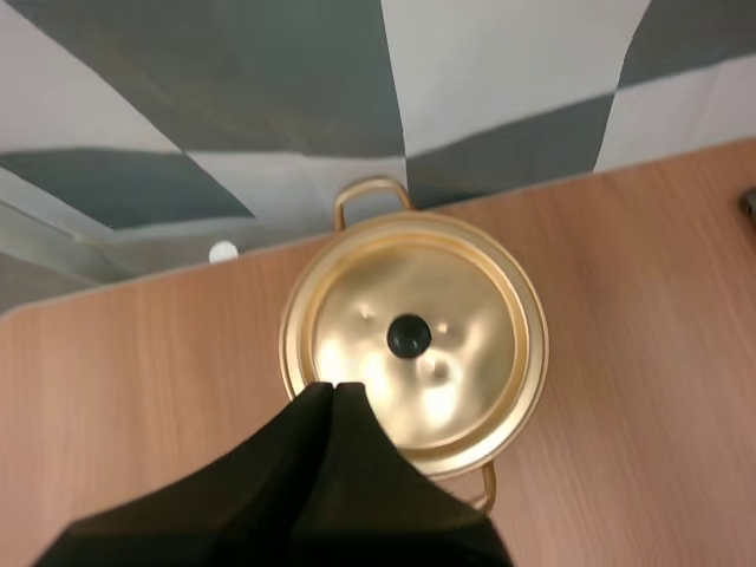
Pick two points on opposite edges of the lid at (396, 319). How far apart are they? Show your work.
Actual size: about 16.9 cm
Edges: (308, 268), (536, 400)
Apparent size = sqrt((536 - 308)^2 + (400 - 268)^2) = 263 px
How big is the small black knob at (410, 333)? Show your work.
Actual size: about 2.6 cm
Edges: (392, 352), (423, 321)
Apparent size = sqrt((423 - 392)^2 + (352 - 321)^2) = 44 px
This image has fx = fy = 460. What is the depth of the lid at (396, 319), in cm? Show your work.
Depth = focal length * actual size / apparent size = 460 * 16.9 / 263 = 29.6 cm
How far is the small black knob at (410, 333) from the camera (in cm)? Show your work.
Depth = focal length * actual size / apparent size = 460 * 2.6 / 44 = 27.2 cm
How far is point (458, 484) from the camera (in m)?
0.338
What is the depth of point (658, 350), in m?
0.348
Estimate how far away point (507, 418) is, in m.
0.280
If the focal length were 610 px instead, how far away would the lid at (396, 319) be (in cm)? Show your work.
Depth = focal length * actual size / apparent size = 610 * 16.9 / 263 = 39.2 cm
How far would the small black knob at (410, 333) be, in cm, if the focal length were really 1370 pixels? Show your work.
Depth = focal length * actual size / apparent size = 1370 * 2.6 / 44 = 81.0 cm
